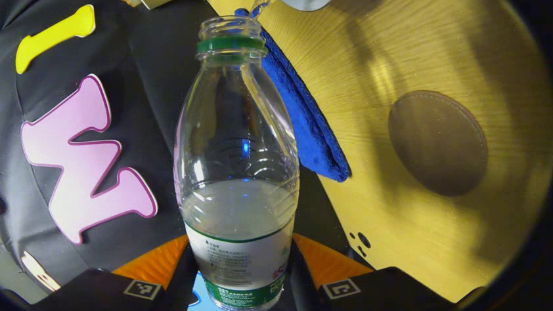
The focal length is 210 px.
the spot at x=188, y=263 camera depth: 10.1cm
